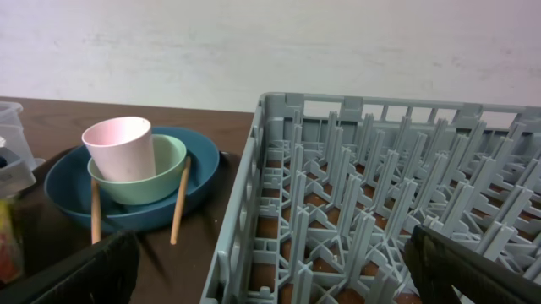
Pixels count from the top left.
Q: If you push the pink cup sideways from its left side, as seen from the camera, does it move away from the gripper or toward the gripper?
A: toward the gripper
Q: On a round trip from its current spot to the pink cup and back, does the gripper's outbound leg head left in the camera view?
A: yes
